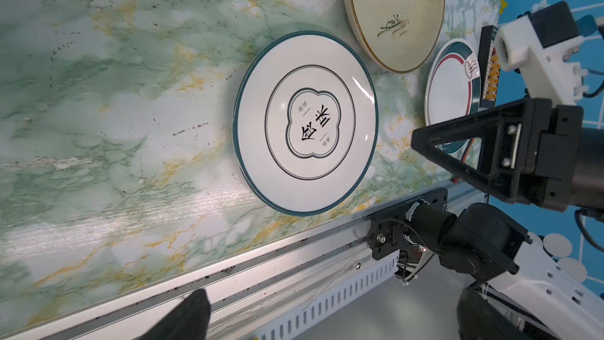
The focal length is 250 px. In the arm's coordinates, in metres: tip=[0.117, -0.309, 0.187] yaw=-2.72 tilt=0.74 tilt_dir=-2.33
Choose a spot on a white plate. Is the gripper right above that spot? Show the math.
White plate: pixel (305, 114)
Spot straight below the gripper: (199, 185)
Gap right in the image ≈ 0.113 m
Gap up in the image ≈ 0.054 m
Image right, in the arm's axes = (cos(yaw), sin(yaw)) = (cos(-2.72), sin(-2.72)) = (-0.912, -0.409)
Image up, in the arm's axes = (-sin(yaw), cos(yaw)) = (0.409, -0.912)
Move = gap right × image right + gap up × image up = 0.113 × (-0.912, -0.409) + 0.054 × (0.409, -0.912) = (-0.081, -0.095) m
Target = tip + move = (0.117, -0.309) + (-0.081, -0.095) = (0.036, -0.404) m
Distance to move = √((-0.081)² + (-0.095)²) = 0.125 m
Lined up (within 0.02 m)? 0.125 ≥ 0.02, so no
